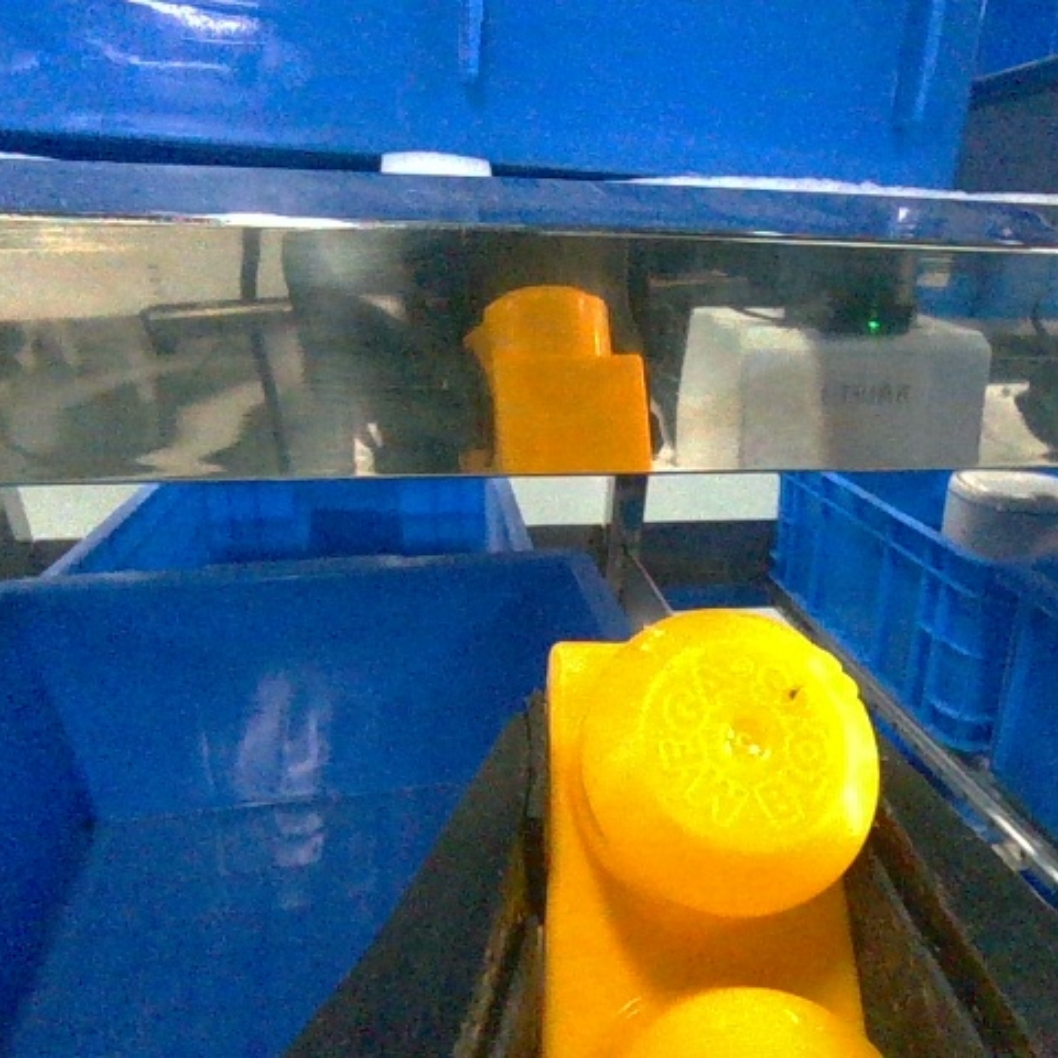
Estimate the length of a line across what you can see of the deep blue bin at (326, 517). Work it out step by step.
True size ≈ 33.3 cm
Endpoints: (95, 531), (516, 507)
Size in the image = √((516 - 95)² + (531 - 507)²) = 422 px
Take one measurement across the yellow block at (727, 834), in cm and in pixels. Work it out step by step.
True size ≈ 2.6 cm
Endpoints: (549, 834), (865, 834)
Size in the image = 865 - 549 = 316 px
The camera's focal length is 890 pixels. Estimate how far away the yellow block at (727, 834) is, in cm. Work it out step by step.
Depth = focal length · true size / size in the image = 890 · 2.6 / 316 = 7.3 cm
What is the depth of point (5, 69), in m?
0.164
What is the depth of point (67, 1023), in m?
0.442
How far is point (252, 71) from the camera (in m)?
0.172
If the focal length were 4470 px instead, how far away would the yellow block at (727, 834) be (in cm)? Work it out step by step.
Depth = focal length · true size / size in the image = 4470 · 2.6 / 316 = 36.8 cm
